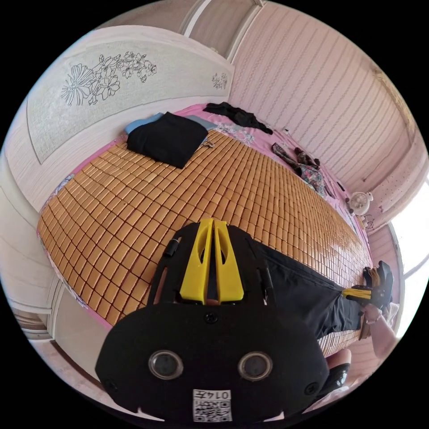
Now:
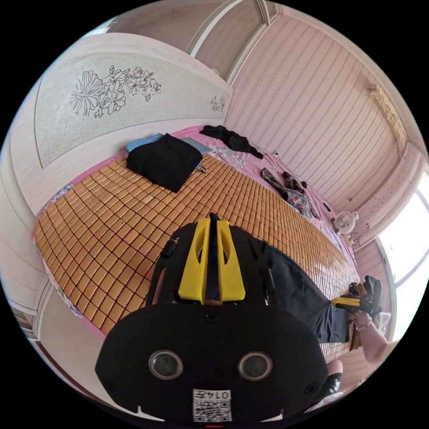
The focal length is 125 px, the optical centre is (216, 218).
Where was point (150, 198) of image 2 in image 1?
[154, 176]
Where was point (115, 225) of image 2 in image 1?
[117, 207]
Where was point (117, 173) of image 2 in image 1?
[118, 155]
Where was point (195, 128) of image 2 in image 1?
[198, 106]
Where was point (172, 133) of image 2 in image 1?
[174, 112]
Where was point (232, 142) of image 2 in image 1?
[238, 118]
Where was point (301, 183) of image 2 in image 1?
[314, 160]
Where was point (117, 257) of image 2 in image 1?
[120, 240]
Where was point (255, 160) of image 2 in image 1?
[264, 135]
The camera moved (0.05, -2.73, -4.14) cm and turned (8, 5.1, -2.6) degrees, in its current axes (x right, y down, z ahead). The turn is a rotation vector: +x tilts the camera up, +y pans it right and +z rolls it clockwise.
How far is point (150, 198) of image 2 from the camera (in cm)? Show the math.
In image 1: (154, 176)
Lens distortion: too large to triangulate
Estimated depth ≈ 43.6 cm
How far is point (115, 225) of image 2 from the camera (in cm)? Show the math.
In image 1: (117, 207)
Lens distortion: too large to triangulate
Estimated depth ≈ 32.0 cm
